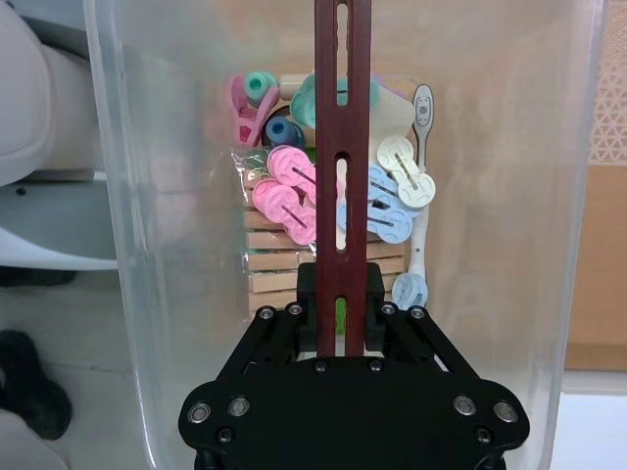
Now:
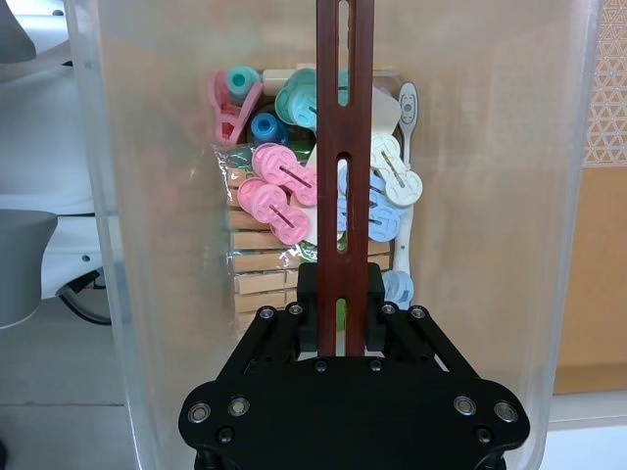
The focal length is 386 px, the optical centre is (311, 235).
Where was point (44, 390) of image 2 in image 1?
[107, 357]
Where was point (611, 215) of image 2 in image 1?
[612, 208]
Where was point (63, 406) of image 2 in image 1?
[120, 374]
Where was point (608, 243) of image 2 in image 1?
[610, 232]
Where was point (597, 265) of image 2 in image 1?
[599, 252]
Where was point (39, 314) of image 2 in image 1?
[109, 289]
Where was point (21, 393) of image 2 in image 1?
[88, 357]
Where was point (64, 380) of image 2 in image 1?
[123, 350]
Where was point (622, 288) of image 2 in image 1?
[624, 274]
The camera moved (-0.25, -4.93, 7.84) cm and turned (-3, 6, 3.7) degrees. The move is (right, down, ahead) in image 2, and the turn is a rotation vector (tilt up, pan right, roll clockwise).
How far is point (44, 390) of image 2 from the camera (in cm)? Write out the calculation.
Match in image 1: (107, 357)
Lens distortion: small
With the camera's turn undone = (107, 357) rotated by (3, -6, -3.7) degrees = (64, 357)
Disparity in y = 357 - 390 = -33 px
Pixels from centre = 357 - 235 = 122 px
Depth = (focal length × move down - pixels from centre × move ahead) / disparity = (386 × (-4.93) - 122 × 7.84) / (-33) = (-1902.98 - 956.48) / (-33) = -2859.46 / (-33) = 86.7 cm
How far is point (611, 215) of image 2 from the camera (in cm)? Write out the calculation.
Match in image 1: (612, 208)
Lens distortion: small
With the camera's turn undone = (612, 208) rotated by (3, -6, -3.7) degrees = (550, 173)
Disparity in x = 550 - 611 = -61 px
Pixels from centre = 550 - 311 = 239 px
Depth = (focal length × move right - pixels from centre × move ahead) / disparity = (386 × (-0.25) - 239 × 7.84) / (-61) = (-96.5 - 1873.76) / (-61) = -1970.26 / (-61) = 32.3 cm
